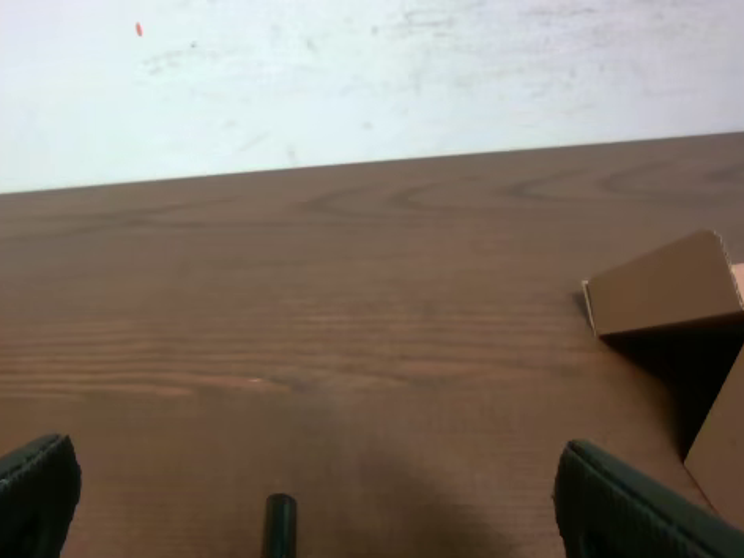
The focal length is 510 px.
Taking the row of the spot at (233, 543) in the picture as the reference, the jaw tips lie above it.
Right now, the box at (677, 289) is 9.2 inches from the gripper tips.
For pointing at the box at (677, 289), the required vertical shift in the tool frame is down.
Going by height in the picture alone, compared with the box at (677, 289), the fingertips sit lower.
